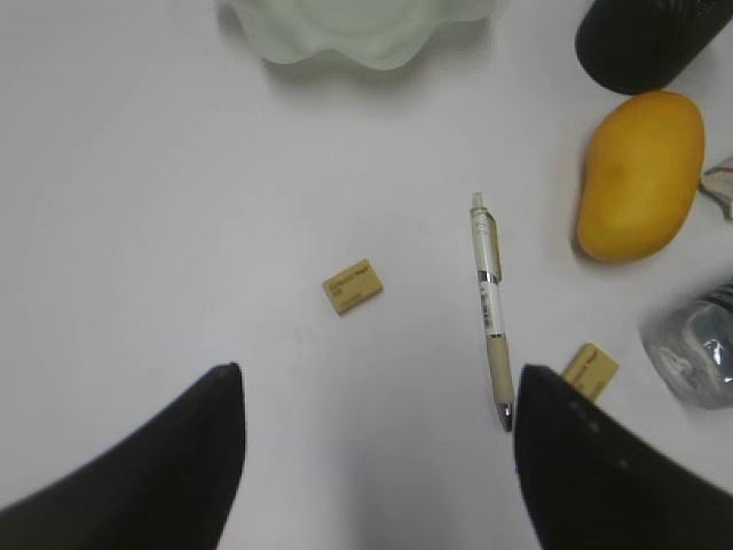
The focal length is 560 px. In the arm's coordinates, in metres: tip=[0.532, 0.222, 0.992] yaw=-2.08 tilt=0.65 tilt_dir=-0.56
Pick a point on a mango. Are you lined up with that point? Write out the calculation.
Mango: pixel (640, 174)
Where the gripper would land, going straight down: (356, 413)
Offset right in the image ≈ 0.157 m
Offset up in the image ≈ 0.131 m
Image right, in the arm's axes = (cos(yaw), sin(yaw)) = (cos(-2.08), sin(-2.08)) = (-0.487, -0.873)
Image up, in the arm's axes = (-sin(yaw), cos(yaw)) = (0.873, -0.487)
Move = offset right × image right + offset up × image up = 0.157 × (-0.487, -0.873) + 0.131 × (0.873, -0.487) = (0.038, -0.201) m
Goal = tip + move = (0.532, 0.222) + (0.038, -0.201) = (0.570, 0.021) m
Distance to move = √(0.038² + (-0.201)²) = 0.205 m
Lined up (within 0.02 m)? 0.205 ≥ 0.02, so no
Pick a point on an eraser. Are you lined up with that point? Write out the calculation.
Eraser: pixel (353, 285)
Where the gripper would land, going straight down: (356, 413)
Offset right in the image ≈ -0.004 m
Offset up in the image ≈ 0.072 m
Image right, in the arm's axes = (cos(yaw), sin(yaw)) = (cos(-2.08), sin(-2.08)) = (-0.487, -0.873)
Image up, in the arm's axes = (-sin(yaw), cos(yaw)) = (0.873, -0.487)
Move = offset right × image right + offset up × image up = -0.004 × (-0.487, -0.873) + 0.072 × (0.873, -0.487) = (0.065, -0.032) m
Goal = tip + move = (0.532, 0.222) + (0.065, -0.032) = (0.597, 0.190) m
Distance to move = √(0.065² + (-0.032)²) = 0.072 m
Lined up (within 0.02 m)? 0.072 ≥ 0.02, so no
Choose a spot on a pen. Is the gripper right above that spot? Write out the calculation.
Pen: pixel (488, 305)
Where the gripper would land, going straight down: (356, 413)
Offset right in the image ≈ 0.078 m
Offset up in the image ≈ 0.063 m
Image right, in the arm's axes = (cos(yaw), sin(yaw)) = (cos(-2.08), sin(-2.08)) = (-0.487, -0.873)
Image up, in the arm's axes = (-sin(yaw), cos(yaw)) = (0.873, -0.487)
Move = offset right × image right + offset up × image up = 0.078 × (-0.487, -0.873) + 0.063 × (0.873, -0.487) = (0.017, -0.099) m
Goal = tip + move = (0.532, 0.222) + (0.017, -0.099) = (0.549, 0.123) m
Distance to move = √(0.017² + (-0.099)²) = 0.100 m
Lined up (within 0.02 m)? 0.100 ≥ 0.02, so no
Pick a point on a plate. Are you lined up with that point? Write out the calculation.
Plate: pixel (355, 30)
Where the gripper would land, going straight down: (356, 413)
Offset right in the image ≈ -0.005 m
Offset up in the image ≈ 0.257 m
Image right, in the arm's axes = (cos(yaw), sin(yaw)) = (cos(-2.08), sin(-2.08)) = (-0.487, -0.873)
Image up, in the arm's axes = (-sin(yaw), cos(yaw)) = (0.873, -0.487)
Move = offset right × image right + offset up × image up = -0.005 × (-0.487, -0.873) + 0.257 × (0.873, -0.487) = (0.227, -0.121) m
Goal = tip + move = (0.532, 0.222) + (0.227, -0.121) = (0.759, 0.101) m
Distance to move = √(0.227² + (-0.121)²) = 0.257 m
Lined up (within 0.02 m)? 0.257 ≥ 0.02, so no
